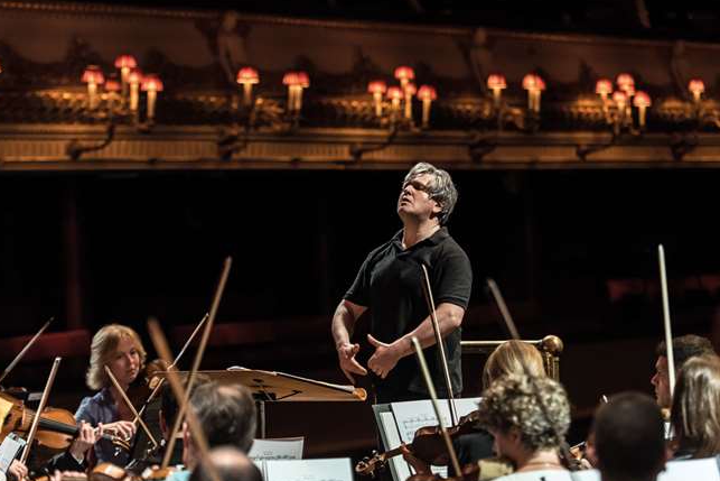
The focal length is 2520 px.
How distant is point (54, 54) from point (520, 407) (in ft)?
36.3

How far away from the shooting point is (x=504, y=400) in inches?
204

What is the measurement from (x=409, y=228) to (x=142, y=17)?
333 inches

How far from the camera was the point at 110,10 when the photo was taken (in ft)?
53.3

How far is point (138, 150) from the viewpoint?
54.3 feet

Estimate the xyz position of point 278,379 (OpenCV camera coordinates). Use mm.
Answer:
(-237, 403, 7311)

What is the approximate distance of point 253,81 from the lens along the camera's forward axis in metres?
16.7

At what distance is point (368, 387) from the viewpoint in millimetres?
14214

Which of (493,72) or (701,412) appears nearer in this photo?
(701,412)

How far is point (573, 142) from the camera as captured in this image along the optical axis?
20459mm

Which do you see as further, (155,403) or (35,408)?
(35,408)

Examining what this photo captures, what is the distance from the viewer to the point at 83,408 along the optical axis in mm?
9124

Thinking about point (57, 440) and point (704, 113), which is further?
point (704, 113)

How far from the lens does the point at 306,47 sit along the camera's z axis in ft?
58.8

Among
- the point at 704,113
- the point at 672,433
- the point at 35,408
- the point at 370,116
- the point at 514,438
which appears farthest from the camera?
the point at 704,113

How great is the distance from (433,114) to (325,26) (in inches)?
48.6

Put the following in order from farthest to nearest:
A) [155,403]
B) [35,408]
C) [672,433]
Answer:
[35,408]
[155,403]
[672,433]

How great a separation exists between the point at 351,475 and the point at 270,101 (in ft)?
37.6

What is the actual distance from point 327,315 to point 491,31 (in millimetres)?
2556

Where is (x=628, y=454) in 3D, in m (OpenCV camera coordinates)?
(0.47, 0.37, 4.37)

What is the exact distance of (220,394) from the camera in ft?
15.6

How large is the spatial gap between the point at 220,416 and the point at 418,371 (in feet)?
11.4

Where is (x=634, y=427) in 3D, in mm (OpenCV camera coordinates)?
(477, 325, 4378)
